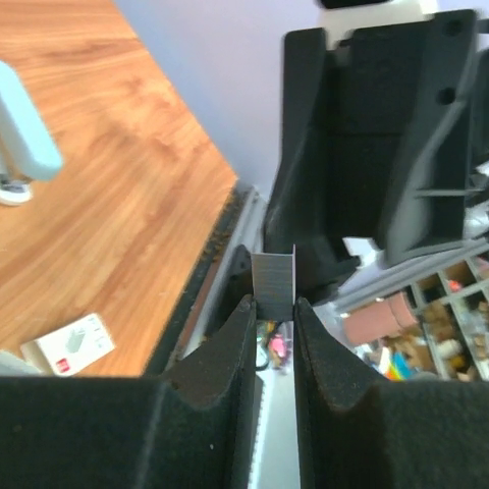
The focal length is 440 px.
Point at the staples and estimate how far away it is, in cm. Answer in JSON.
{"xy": [273, 280], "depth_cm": 13.8}
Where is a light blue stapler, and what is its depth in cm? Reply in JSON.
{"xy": [5, 126], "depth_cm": 29.4}
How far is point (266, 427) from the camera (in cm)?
47.3
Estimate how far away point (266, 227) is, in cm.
15.8
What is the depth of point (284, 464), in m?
0.472
